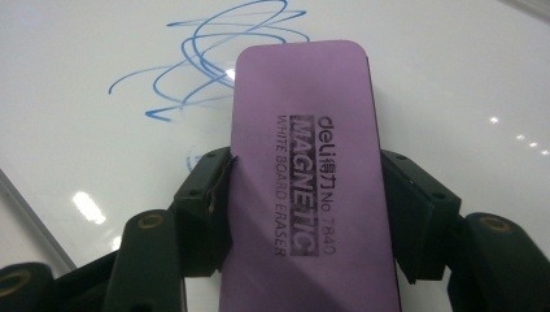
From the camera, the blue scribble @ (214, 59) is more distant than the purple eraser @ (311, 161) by 2.5 inches.
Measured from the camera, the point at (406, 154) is 4.9 inches away.
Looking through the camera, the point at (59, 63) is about 5.9 inches away.
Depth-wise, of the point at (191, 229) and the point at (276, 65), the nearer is the point at (191, 229).
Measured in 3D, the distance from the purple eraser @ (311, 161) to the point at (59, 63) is 6.0 inches.
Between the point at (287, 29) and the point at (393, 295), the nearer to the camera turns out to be the point at (393, 295).
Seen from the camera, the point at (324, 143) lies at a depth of 3.3 inches.
